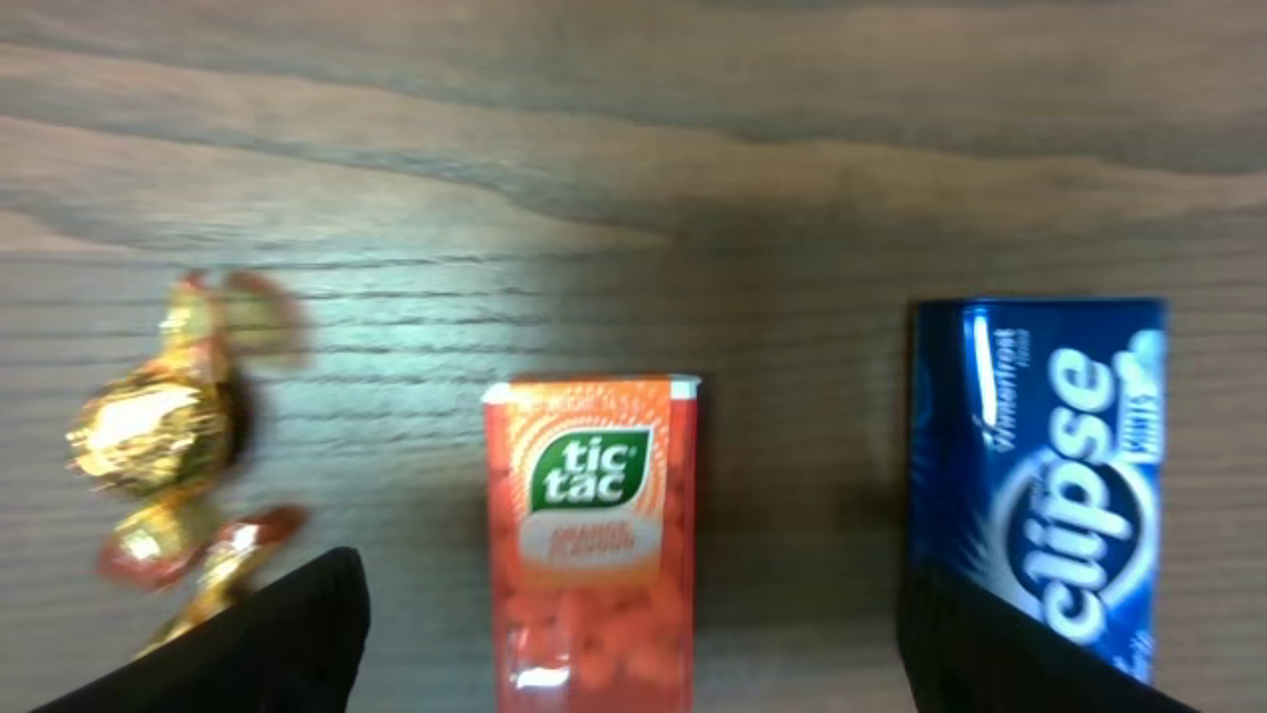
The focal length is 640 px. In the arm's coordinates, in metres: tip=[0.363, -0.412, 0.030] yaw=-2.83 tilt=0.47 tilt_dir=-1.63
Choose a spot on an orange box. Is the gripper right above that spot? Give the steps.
Orange box: pixel (590, 436)
Spot straight below the gripper: (614, 571)
Error right in the image ~ -0.004 m
Error up in the image ~ 0.023 m
Image right, in the arm's axes = (cos(yaw), sin(yaw)) = (cos(-2.83), sin(-2.83)) = (-0.952, -0.307)
Image up, in the arm's axes = (-sin(yaw), cos(yaw)) = (0.307, -0.952)
Move = error right * image right + error up * image up = -0.004 * (-0.952, -0.307) + 0.023 * (0.307, -0.952) = (0.011, -0.021) m
Goal = tip + move = (0.363, -0.412) + (0.011, -0.021) = (0.374, -0.433) m
Length of the move = sqrt(0.011**2 + (-0.021)**2) = 0.024 m
Lined up (within 0.02 m)? 0.024 >= 0.02, so no
